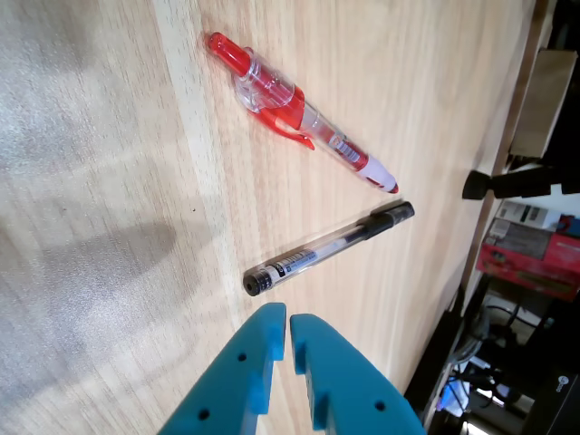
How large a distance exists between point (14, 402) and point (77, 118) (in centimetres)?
9.7

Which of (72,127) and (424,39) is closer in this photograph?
(72,127)

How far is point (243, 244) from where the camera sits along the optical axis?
0.151 m

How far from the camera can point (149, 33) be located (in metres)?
0.095

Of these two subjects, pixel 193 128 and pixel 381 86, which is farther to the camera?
pixel 381 86

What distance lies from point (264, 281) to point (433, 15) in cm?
19.6

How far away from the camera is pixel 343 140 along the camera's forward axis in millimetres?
160

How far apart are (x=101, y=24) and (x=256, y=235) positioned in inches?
3.84

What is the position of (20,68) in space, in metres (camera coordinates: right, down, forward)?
(-0.062, -0.043, 0.079)

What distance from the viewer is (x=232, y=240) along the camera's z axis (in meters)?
0.145

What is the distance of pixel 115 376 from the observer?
12.8 centimetres

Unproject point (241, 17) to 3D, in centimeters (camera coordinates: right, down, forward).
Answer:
(-0.8, -7.8, 11.2)

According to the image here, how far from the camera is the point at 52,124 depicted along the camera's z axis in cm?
8.7

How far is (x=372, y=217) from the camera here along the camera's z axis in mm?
228

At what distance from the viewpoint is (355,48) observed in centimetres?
15.8

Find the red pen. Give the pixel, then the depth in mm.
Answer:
(299,112), 133 mm

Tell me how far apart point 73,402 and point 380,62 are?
0.218 meters

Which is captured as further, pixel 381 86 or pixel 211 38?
pixel 381 86

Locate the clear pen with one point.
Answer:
(328,247)
